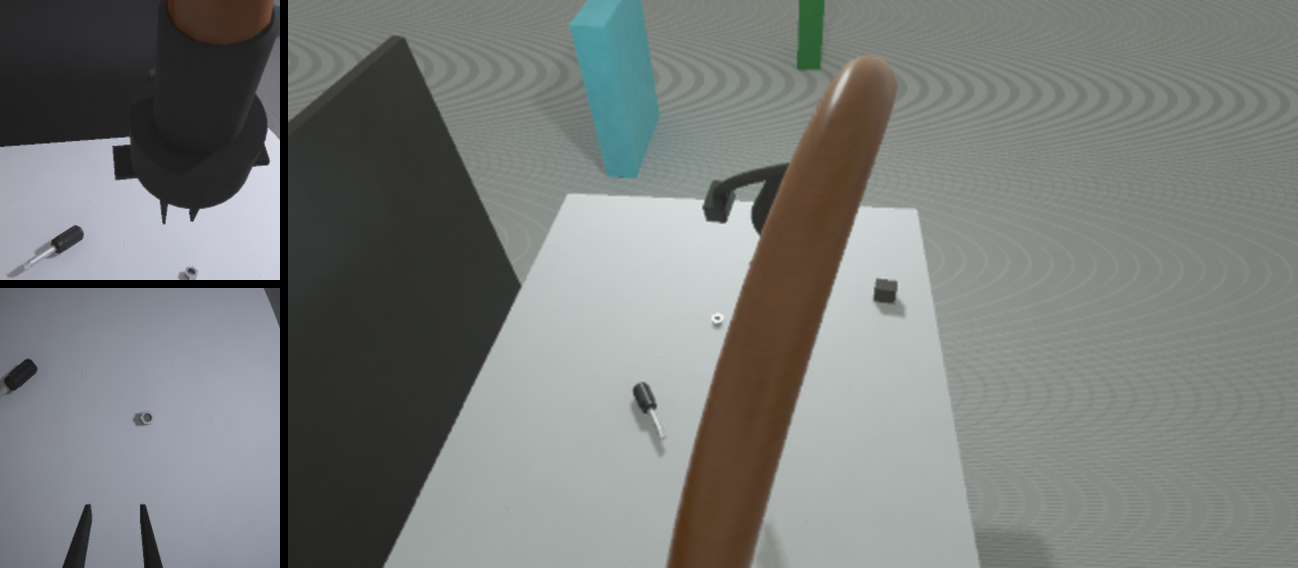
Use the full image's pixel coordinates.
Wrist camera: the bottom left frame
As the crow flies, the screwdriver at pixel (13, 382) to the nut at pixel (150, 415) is 7 inches.
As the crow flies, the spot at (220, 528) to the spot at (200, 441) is 5 inches.
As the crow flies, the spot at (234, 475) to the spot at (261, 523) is 4 inches.
